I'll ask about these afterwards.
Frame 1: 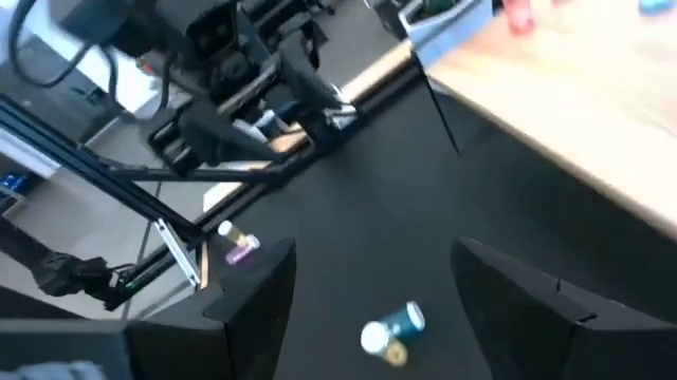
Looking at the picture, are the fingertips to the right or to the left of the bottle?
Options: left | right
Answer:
left
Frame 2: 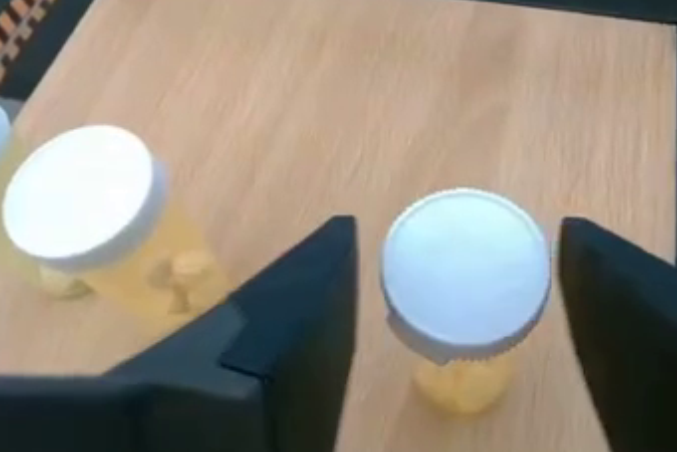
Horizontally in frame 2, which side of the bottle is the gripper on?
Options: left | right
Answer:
right
